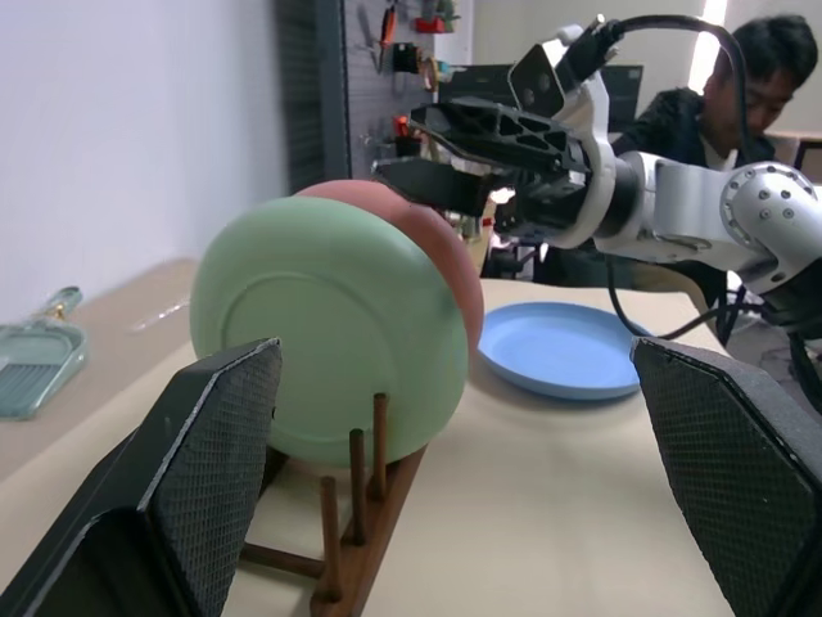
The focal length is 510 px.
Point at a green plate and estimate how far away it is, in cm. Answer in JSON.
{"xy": [312, 273], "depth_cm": 27.9}
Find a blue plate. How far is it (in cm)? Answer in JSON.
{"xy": [558, 350], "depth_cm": 55.3}
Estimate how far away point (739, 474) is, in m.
0.07
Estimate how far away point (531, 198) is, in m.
0.28
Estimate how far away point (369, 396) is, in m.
0.30
